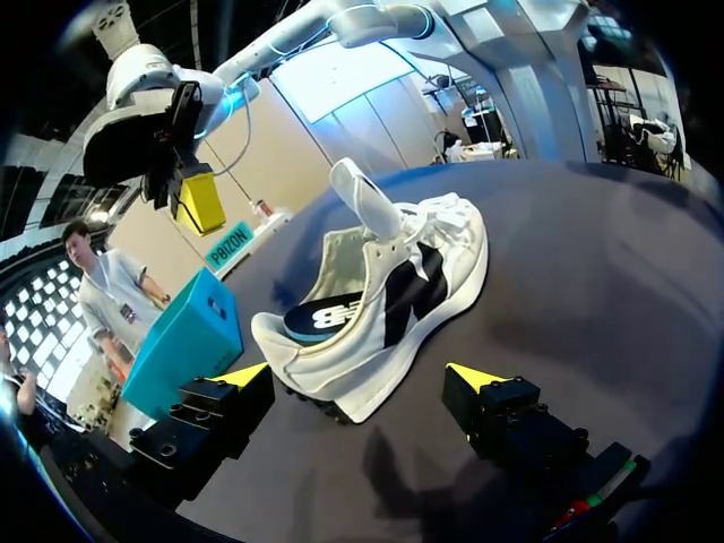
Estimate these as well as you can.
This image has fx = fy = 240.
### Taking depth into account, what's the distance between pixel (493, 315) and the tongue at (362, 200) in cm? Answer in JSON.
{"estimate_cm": 16}

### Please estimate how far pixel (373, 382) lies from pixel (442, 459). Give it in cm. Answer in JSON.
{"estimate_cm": 9}

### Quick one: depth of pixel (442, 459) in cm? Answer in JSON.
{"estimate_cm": 13}

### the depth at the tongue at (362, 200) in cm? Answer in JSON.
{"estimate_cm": 16}

